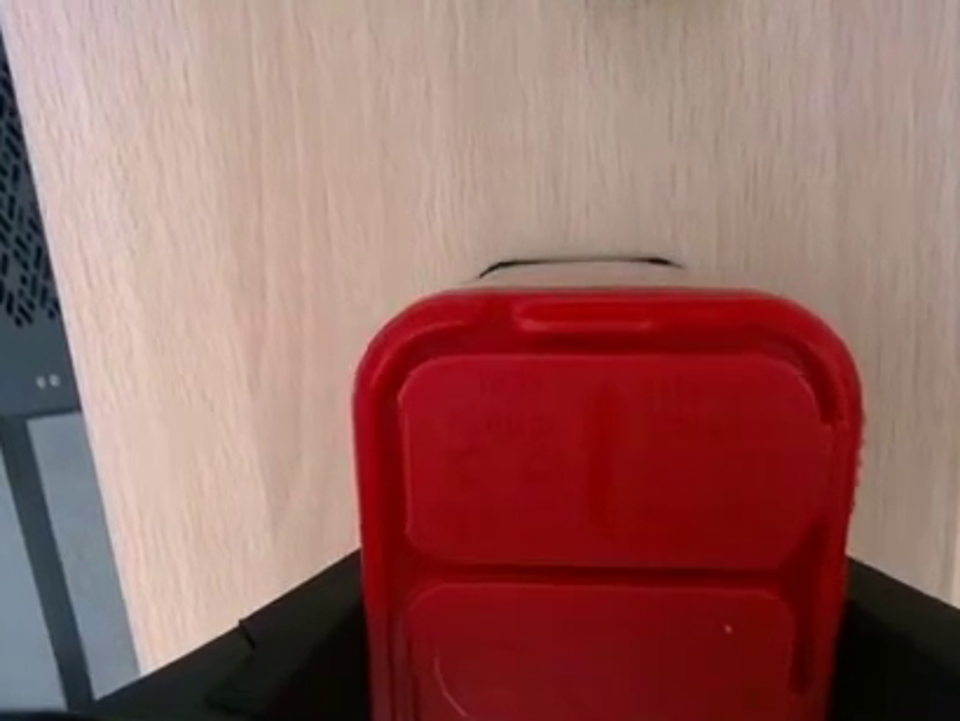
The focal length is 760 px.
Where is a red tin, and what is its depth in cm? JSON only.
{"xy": [605, 539], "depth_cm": 7.2}
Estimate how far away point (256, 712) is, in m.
0.058
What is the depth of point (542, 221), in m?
0.148
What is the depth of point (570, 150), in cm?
14.3
